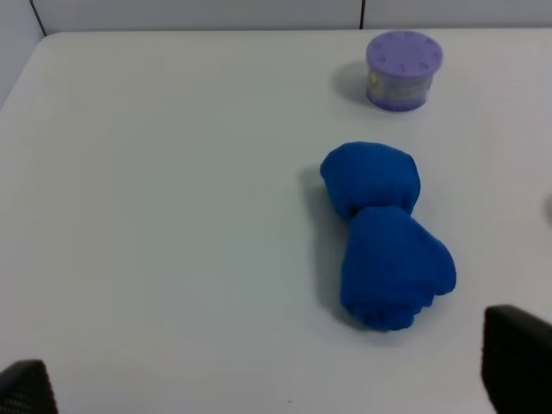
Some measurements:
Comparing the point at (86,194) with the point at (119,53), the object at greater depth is the point at (119,53).
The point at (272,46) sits 645 mm from the camera.
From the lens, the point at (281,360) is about 374 mm away.
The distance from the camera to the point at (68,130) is 545 mm.
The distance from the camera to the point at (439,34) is 658 mm.
